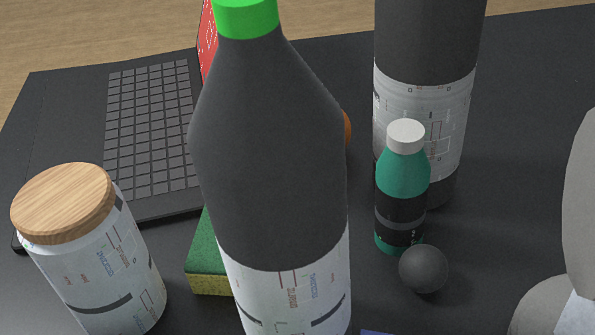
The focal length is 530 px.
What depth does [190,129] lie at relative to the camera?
288mm

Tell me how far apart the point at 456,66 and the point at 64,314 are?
16.15 inches

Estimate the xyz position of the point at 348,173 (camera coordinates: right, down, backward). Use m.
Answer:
(0.057, 0.007, -0.590)

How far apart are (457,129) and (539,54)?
324 mm

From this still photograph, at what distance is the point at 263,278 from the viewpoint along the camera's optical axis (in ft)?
1.066

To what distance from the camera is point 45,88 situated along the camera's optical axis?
746mm

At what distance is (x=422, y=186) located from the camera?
44.4cm

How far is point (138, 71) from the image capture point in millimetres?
754

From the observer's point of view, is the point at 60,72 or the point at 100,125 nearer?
the point at 100,125

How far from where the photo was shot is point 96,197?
1.241 feet

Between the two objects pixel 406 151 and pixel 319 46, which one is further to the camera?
pixel 319 46

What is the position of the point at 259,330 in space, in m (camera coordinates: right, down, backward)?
(-0.027, 0.115, -0.378)

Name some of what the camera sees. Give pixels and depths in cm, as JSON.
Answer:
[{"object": "ball", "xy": [423, 268], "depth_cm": 44.7}, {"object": "jar", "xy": [89, 248], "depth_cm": 37.6}, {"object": "bottle", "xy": [402, 188], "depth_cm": 44.0}]

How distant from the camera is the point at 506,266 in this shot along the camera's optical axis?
48.7 cm

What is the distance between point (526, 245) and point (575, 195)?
197mm

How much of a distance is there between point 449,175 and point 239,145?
0.314 meters

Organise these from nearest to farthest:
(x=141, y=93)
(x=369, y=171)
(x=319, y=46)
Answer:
(x=369, y=171)
(x=141, y=93)
(x=319, y=46)

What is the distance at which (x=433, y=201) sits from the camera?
1.755ft
